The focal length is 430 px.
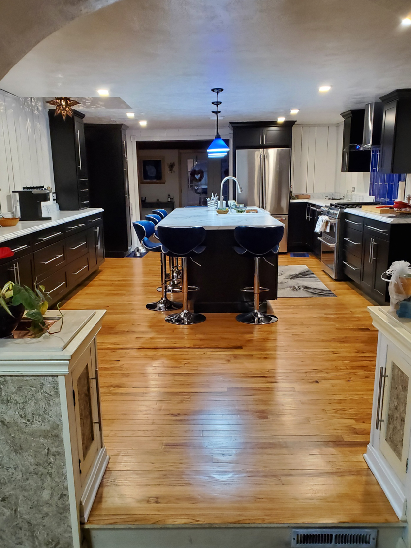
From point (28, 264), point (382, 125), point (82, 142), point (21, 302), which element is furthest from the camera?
point (82, 142)

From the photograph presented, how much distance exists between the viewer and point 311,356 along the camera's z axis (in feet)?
11.3

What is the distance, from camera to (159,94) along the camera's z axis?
5337mm

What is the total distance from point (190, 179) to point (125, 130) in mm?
3472

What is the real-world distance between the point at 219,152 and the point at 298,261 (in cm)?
243

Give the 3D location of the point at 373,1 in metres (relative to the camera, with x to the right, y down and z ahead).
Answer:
(0.79, -1.28, 2.02)

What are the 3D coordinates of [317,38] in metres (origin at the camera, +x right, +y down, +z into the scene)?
(0.85, -1.79, 3.27)

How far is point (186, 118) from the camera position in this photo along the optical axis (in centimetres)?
756

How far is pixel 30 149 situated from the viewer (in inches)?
228

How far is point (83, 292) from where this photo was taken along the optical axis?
558 cm

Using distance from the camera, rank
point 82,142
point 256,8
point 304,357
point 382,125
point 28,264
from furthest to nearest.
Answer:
point 82,142, point 382,125, point 28,264, point 304,357, point 256,8

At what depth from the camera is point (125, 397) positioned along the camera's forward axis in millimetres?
2790

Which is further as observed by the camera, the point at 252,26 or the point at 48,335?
the point at 252,26

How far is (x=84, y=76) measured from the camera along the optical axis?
4.31 m

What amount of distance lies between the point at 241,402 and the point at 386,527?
1.12 m

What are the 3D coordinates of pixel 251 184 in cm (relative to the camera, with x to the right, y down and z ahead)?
(86, -168, 803)

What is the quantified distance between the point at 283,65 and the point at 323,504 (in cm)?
369

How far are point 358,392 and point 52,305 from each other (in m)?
3.39

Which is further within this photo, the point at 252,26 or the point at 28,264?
the point at 28,264

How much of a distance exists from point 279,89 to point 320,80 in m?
0.60

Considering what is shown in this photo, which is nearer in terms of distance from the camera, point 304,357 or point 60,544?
point 60,544

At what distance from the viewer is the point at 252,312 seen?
4411 mm

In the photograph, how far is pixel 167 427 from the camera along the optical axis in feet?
7.96
